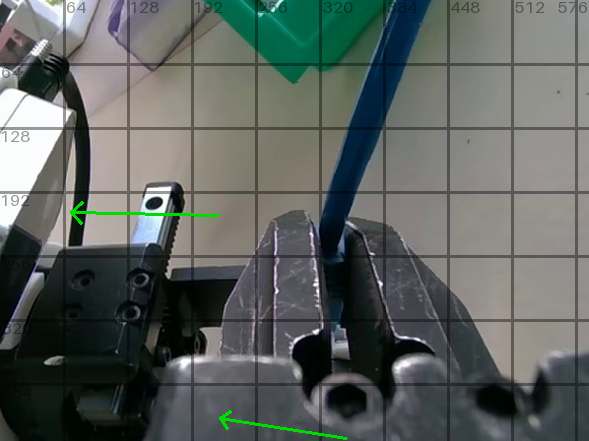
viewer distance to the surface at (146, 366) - 12.5 cm
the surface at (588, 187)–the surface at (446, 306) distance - 8.8 cm
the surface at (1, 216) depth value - 8.2 cm
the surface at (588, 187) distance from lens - 13.3 cm
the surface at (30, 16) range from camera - 61.8 cm
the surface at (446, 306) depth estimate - 7.1 cm
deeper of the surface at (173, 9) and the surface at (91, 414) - the surface at (173, 9)
